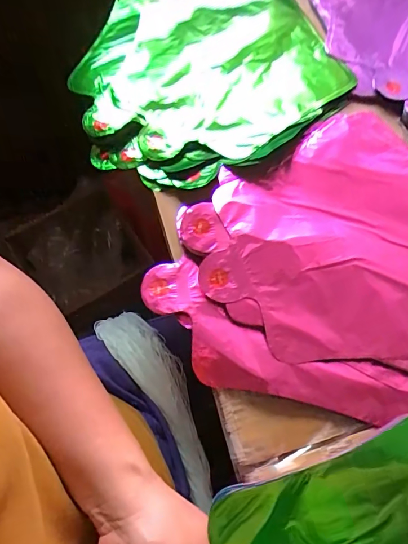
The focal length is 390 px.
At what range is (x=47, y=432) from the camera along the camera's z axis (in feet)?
0.82

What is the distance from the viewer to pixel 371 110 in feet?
1.31

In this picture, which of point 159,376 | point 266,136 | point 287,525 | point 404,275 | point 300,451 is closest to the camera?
point 287,525

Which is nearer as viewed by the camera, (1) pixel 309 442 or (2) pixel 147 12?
(1) pixel 309 442

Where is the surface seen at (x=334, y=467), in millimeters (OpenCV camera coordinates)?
(85, 127, 247)

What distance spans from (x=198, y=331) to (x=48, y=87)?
297mm

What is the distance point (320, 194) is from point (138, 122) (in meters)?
0.19

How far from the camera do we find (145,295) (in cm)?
31.3

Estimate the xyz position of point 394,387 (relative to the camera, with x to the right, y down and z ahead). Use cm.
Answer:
(14.1, 8.6, 28.5)

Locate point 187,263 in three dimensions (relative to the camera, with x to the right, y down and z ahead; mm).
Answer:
(-14, -6, 329)

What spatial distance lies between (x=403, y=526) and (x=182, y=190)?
0.30 m

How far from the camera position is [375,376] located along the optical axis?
11.32 inches

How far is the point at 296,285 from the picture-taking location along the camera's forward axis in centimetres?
31.2

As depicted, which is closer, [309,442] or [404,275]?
[309,442]

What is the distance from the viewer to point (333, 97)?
0.41 metres

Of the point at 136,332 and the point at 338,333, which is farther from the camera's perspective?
the point at 136,332

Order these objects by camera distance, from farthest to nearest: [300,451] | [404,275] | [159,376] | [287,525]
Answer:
[159,376]
[404,275]
[300,451]
[287,525]

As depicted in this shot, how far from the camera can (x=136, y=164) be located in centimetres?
37.9

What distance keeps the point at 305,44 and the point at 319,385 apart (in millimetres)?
366

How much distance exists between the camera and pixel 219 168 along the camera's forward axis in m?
0.36

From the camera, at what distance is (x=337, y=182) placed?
0.36 meters

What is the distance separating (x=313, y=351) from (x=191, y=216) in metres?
0.15

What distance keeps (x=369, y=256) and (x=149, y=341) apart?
0.909 feet
